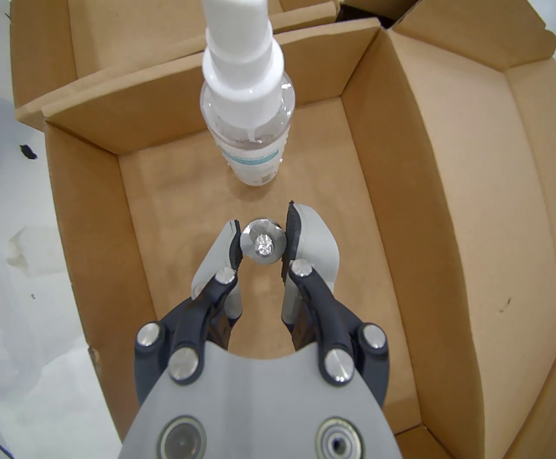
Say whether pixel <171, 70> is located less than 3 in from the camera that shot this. no
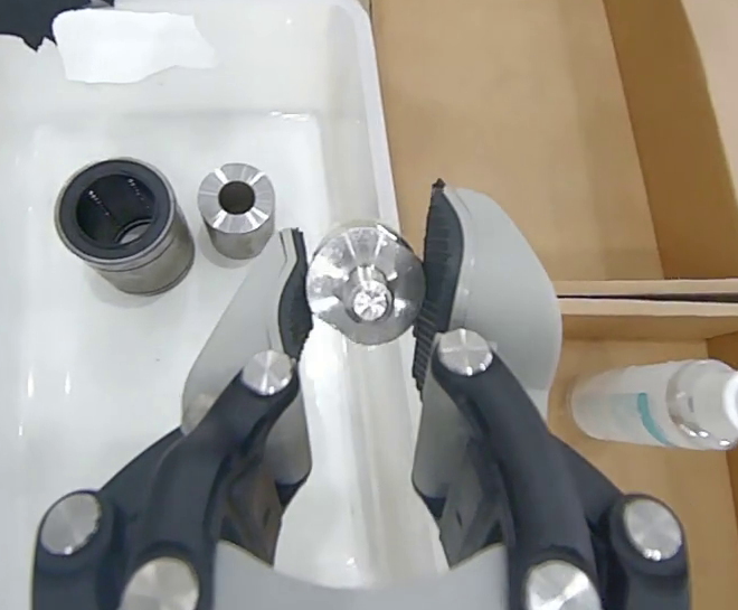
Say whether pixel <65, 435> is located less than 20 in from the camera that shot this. yes
